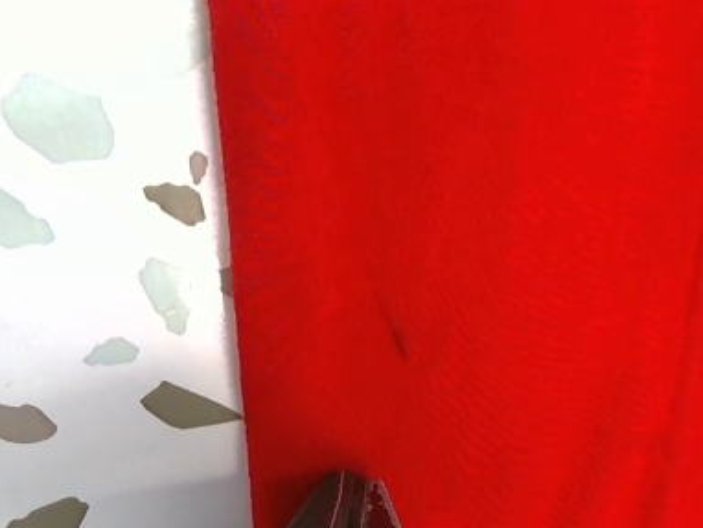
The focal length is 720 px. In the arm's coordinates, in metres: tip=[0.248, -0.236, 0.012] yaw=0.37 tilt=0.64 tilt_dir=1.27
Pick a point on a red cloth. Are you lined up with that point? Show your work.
Red cloth: pixel (595, 199)
Where the gripper would land, going straight down: (346, 482)
Offset right in the image ≈ 0.058 m
Offset up in the image ≈ 0.057 m
Image right, in the arm's axes = (cos(yaw), sin(yaw)) = (cos(0.37), sin(0.37)) = (0.932, 0.362)
Image up, in the arm's axes = (-sin(yaw), cos(yaw)) = (-0.362, 0.932)
Move = offset right · image right + offset up · image up = 0.058 · (0.932, 0.362) + 0.057 · (-0.362, 0.932) = (0.033, 0.074) m
New position = tip + move = (0.248, -0.236) + (0.033, 0.074) = (0.281, -0.162) m
Distance to move = √(0.033² + 0.074²) = 0.081 m
Lined up (within 0.02 m)? 0.081 ≥ 0.02, so no
